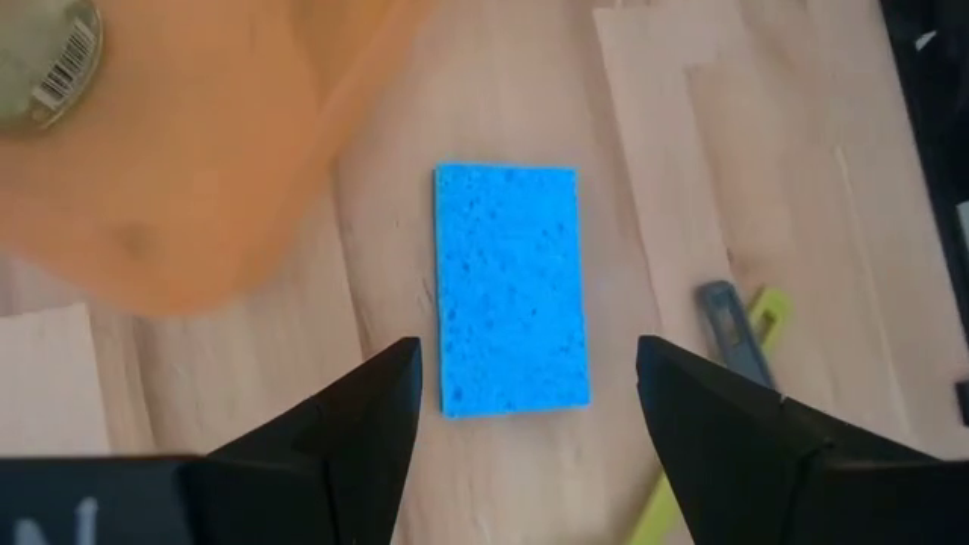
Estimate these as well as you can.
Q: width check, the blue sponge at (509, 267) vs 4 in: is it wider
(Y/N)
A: N.
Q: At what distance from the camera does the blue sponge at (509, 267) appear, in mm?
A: 203 mm.
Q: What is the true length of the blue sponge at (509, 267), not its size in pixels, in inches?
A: 4.0 in.
